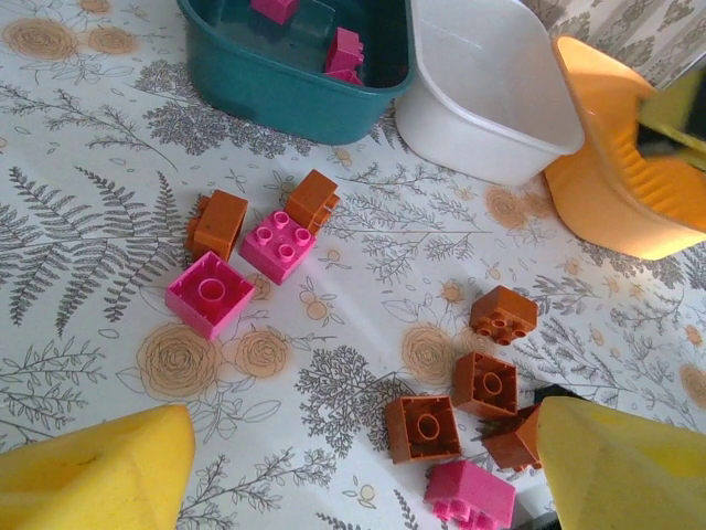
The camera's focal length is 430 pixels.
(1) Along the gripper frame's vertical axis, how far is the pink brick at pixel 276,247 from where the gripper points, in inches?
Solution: Move the gripper 1.1 inches down.
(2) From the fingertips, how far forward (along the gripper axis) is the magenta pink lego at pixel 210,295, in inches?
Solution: I'd say 4.8 inches.
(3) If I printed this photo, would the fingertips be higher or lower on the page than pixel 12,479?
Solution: The fingertips are higher in the photo.
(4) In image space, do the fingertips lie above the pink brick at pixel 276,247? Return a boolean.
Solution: False.
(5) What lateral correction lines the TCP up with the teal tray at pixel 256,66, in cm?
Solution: Looks like 6.4 centimetres left.
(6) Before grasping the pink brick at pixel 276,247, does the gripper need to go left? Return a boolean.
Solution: True
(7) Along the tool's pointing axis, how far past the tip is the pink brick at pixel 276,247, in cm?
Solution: 15.8 centimetres from the fingertips.
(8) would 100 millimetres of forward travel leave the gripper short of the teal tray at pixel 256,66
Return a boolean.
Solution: True
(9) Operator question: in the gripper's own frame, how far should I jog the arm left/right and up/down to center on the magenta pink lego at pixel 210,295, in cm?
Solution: Move 7.8 centimetres left and 3.8 centimetres down.
